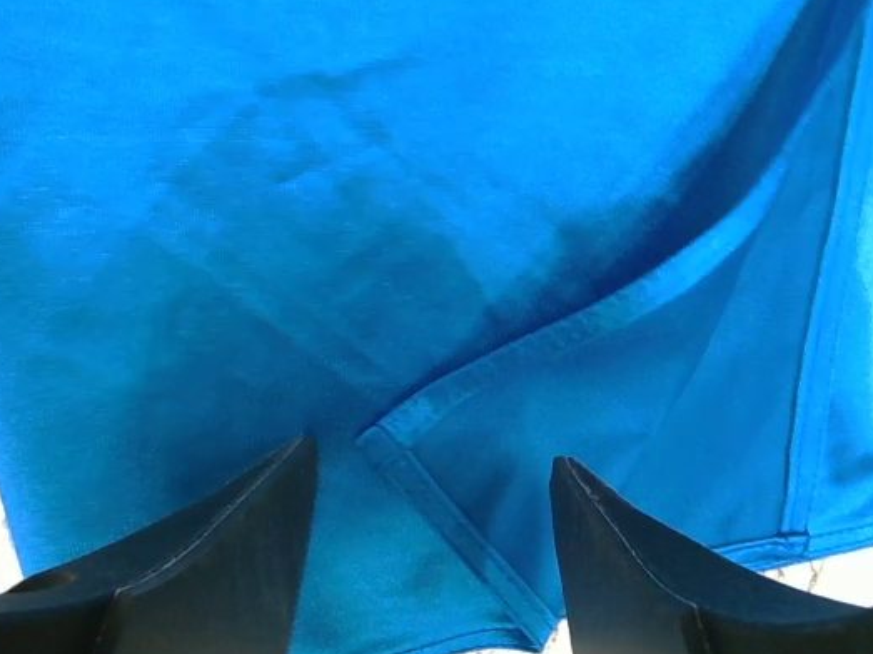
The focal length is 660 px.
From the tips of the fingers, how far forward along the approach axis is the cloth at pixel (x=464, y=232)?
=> Around 3.9 centimetres forward.
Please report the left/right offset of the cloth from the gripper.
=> Around 0.7 centimetres right.
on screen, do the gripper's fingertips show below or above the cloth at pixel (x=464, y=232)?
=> In the camera image, the gripper's fingertips are below the cloth at pixel (x=464, y=232).
